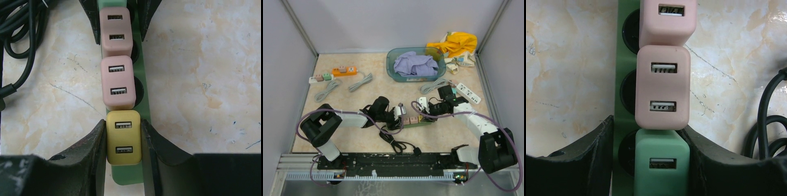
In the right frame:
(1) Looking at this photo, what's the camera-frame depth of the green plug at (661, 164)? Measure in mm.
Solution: approximately 82 millimeters
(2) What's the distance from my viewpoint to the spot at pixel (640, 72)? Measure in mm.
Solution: approximately 82 millimeters
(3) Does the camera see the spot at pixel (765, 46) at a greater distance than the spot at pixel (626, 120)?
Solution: yes
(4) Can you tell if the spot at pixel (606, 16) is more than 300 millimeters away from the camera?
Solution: no
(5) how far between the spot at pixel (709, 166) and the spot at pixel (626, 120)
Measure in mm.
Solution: approximately 74 millimeters
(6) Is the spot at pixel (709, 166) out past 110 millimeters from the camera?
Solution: no
